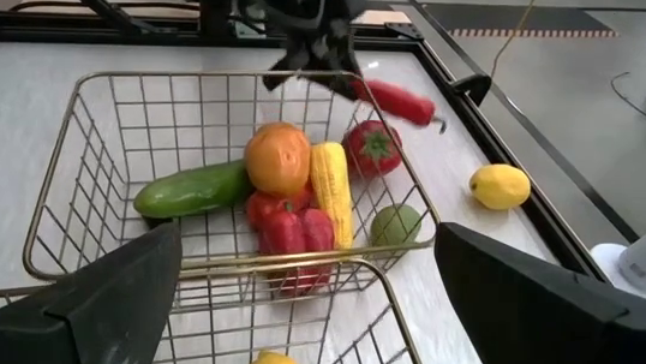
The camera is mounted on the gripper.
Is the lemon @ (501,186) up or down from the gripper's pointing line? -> To aim directly at the lemon @ (501,186), the end effector must shift, in its own frame, down.
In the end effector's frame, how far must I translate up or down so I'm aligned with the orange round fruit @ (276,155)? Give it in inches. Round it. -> The up/down move of the end effector in its own frame that lines it up with the orange round fruit @ (276,155) is 2in down.
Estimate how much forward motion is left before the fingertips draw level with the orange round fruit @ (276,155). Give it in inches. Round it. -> For the fingertips to be even with the orange round fruit @ (276,155), the arm must advance 10in.
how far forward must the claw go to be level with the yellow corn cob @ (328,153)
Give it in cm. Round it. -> To be level with the yellow corn cob @ (328,153), the gripper must still advance 28cm.
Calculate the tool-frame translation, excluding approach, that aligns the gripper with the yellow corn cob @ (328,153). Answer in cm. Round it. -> The sideways and vertical offset from the gripper's axis to the yellow corn cob @ (328,153) is 4cm right and 6cm down.
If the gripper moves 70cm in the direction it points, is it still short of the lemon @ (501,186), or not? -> No
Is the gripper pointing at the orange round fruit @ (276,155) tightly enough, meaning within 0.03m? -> No
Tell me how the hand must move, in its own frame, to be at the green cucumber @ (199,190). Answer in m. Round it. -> Using the gripper's own axes, the move from the fingertips to the green cucumber @ (199,190) is 0.08m left, 0.09m down and 0.26m forward.
